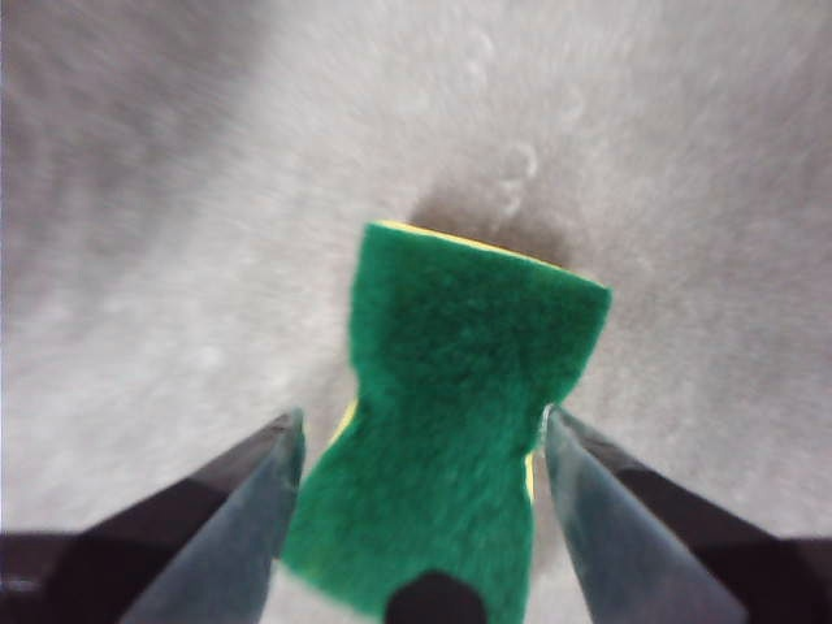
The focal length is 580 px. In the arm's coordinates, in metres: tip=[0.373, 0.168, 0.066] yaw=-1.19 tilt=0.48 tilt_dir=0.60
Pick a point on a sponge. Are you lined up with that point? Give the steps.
Sponge: at (472, 334)
Spot straight below the gripper: (433, 416)
Gap right in the image ≈ 0.009 m
Gap up in the image ≈ 0.021 m
Image right, in the arm's axes = (cos(yaw), sin(yaw)) = (cos(-1.19), sin(-1.19)) = (0.372, -0.928)
Image up, in the arm's axes = (-sin(yaw), cos(yaw)) = (0.928, 0.372)
Move = gap right × image right + gap up × image up = 0.009 × (0.372, -0.928) + 0.021 × (0.928, 0.372) = (0.023, -0.001) m
New position = tip + move = (0.373, 0.168) + (0.023, -0.001) = (0.396, 0.167) m
Length of the move = √(0.023² + (-0.001)²) = 0.023 m
Lined up (within 0.02 m)? 0.023 ≥ 0.02, so no
